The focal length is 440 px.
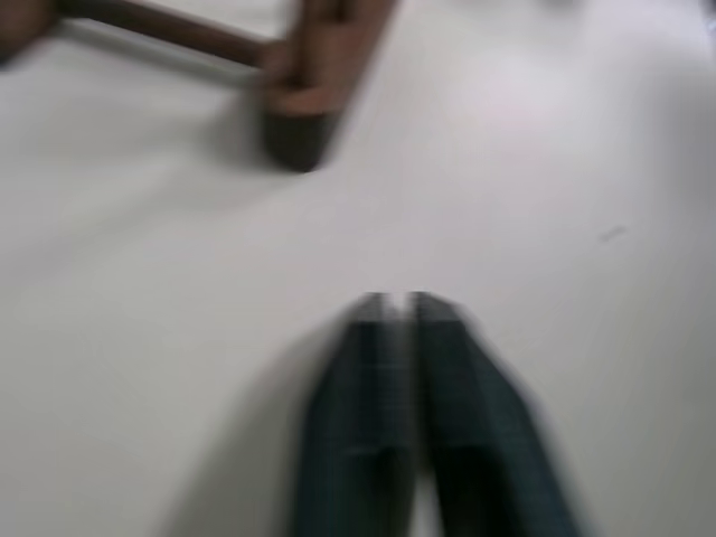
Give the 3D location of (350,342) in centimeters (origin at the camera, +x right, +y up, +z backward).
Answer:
(-0.1, -1.3, -8.0)

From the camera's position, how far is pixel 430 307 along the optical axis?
91mm

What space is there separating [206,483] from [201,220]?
61mm

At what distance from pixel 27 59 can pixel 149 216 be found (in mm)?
70

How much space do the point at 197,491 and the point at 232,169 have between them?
81 millimetres

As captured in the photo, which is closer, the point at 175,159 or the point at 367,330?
the point at 367,330

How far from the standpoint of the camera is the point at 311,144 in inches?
4.81

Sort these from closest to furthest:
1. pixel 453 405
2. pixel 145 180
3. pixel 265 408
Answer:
pixel 453 405, pixel 265 408, pixel 145 180

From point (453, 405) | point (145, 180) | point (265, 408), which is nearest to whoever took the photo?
point (453, 405)

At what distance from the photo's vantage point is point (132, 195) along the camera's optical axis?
0.362ft

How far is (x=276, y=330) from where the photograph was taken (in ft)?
0.32

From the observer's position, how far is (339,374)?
73 mm

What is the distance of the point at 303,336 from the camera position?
9.7 cm

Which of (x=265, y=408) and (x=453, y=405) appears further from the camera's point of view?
(x=265, y=408)

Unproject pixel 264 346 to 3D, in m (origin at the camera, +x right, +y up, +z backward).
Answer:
(-0.020, -0.016, -0.095)

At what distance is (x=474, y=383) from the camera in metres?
0.07

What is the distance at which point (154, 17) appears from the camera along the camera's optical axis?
137 mm

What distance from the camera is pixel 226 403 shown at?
0.285 feet

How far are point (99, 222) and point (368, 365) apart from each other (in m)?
0.08

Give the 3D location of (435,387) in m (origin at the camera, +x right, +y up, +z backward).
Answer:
(0.012, -0.019, -0.070)

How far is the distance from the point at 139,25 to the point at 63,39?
2.3 centimetres

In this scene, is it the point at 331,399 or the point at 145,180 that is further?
the point at 145,180
